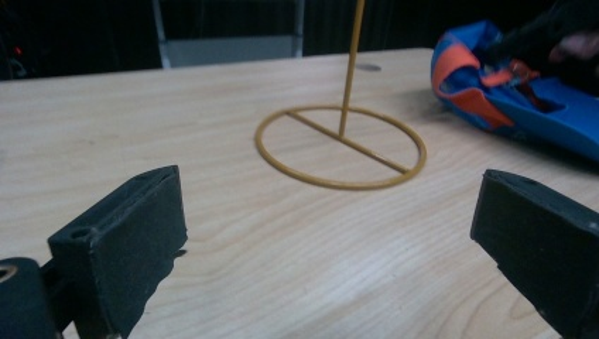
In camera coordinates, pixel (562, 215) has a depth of 7 cm.
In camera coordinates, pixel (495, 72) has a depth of 36 cm.
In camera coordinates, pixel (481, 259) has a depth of 18 cm.
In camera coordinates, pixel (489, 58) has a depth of 37 cm.
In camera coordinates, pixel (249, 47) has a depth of 175 cm.
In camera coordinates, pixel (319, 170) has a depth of 25 cm.
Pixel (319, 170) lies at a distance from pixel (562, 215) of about 19 cm.
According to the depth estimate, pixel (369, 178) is 25 cm from the camera.
